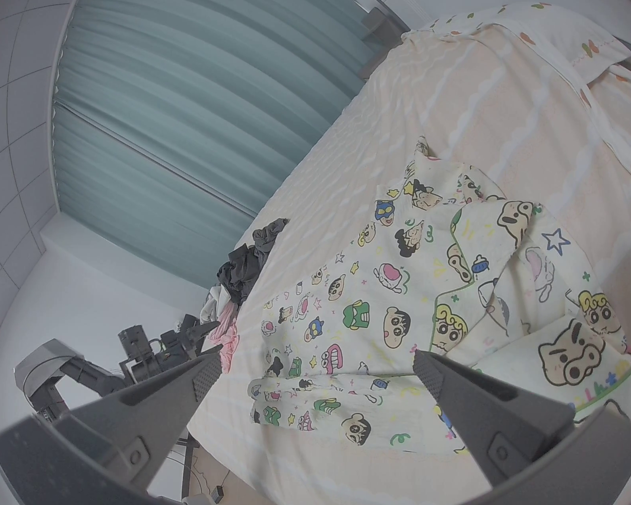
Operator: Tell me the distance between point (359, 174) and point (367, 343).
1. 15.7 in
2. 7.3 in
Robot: 1
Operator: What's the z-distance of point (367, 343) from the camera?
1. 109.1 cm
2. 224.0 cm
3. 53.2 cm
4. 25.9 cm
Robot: 4
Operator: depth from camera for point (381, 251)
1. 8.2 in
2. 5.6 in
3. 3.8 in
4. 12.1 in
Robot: 4
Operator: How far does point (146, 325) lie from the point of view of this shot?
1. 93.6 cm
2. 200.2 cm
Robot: 2
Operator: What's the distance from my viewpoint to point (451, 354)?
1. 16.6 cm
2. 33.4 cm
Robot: 1
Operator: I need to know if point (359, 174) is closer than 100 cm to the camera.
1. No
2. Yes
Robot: 2
